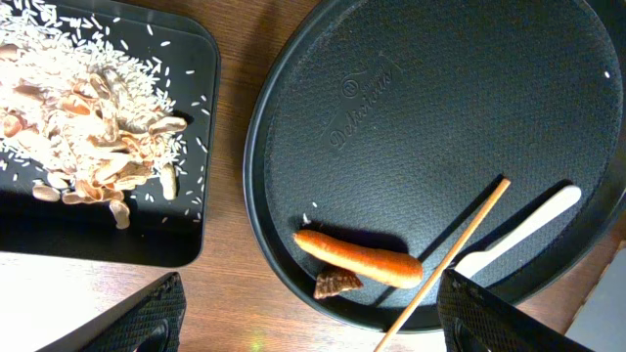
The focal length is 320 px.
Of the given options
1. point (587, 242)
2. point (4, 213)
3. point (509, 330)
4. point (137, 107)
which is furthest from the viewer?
point (587, 242)

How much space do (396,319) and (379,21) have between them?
296 millimetres

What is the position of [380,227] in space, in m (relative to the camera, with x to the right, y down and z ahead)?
(0.063, 0.049, 0.307)

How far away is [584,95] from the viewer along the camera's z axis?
0.279 metres

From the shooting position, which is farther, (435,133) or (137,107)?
(435,133)

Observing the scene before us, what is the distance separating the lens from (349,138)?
26.9cm

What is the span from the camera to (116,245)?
259mm

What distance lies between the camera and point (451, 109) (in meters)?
0.270

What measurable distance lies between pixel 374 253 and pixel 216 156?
169 mm

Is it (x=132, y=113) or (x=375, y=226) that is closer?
(x=132, y=113)

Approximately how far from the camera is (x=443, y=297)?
92 millimetres

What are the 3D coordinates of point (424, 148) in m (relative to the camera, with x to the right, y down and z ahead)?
(0.098, -0.025, 0.281)

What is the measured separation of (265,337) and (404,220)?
0.660ft

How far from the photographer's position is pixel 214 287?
317 millimetres

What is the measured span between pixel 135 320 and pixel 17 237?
258 mm

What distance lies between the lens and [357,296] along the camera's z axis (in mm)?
337

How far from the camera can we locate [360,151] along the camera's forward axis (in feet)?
0.901

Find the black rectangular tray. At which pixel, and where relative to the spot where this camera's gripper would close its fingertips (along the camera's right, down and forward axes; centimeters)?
[116, 243], offset (-16.2, 2.2, 16.5)
